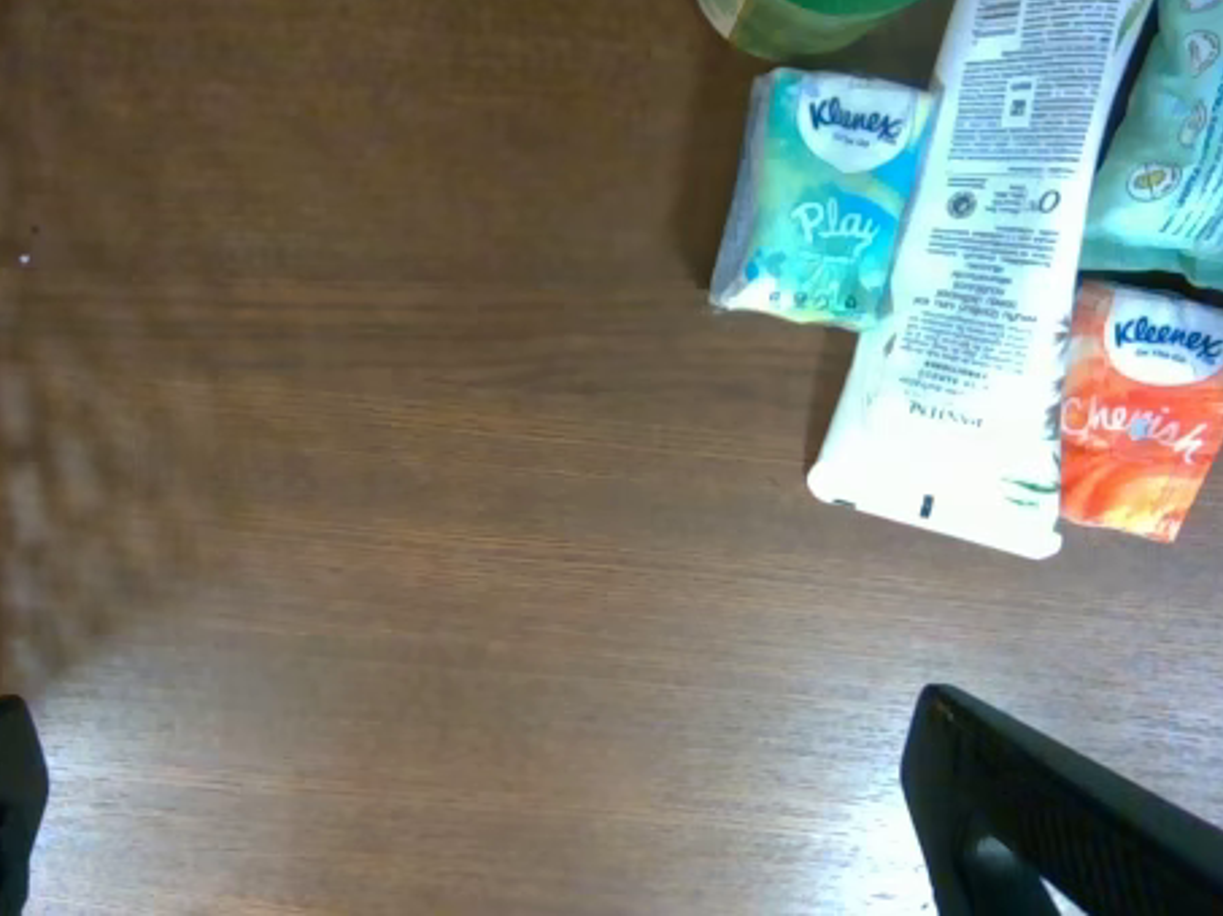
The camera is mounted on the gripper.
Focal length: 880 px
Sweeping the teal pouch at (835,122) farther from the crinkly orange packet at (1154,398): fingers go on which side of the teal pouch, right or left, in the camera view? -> right
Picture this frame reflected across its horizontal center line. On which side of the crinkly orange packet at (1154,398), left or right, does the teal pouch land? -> left
